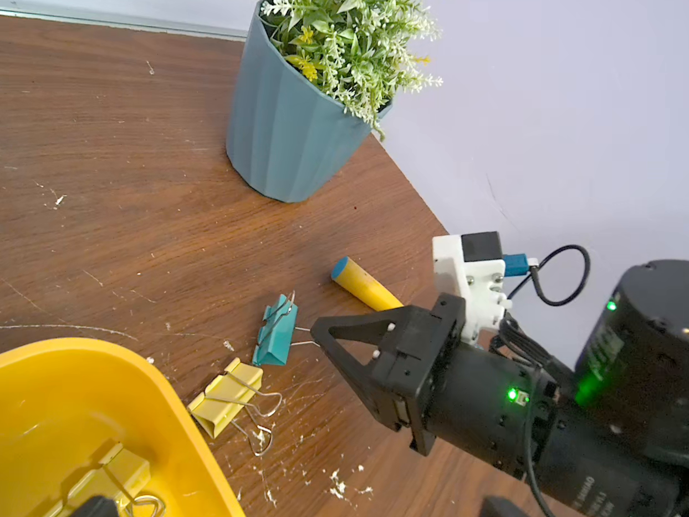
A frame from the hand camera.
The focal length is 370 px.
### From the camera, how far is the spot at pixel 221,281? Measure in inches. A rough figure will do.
Approximately 12 in.

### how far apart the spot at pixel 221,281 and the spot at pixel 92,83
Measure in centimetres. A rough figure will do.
That's roughly 22 cm.

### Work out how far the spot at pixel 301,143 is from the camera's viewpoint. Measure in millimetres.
Depth: 322 mm.

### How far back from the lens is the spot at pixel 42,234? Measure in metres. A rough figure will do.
0.23 m, roughly.

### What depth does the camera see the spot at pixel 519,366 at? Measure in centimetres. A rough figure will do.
22 cm from the camera.

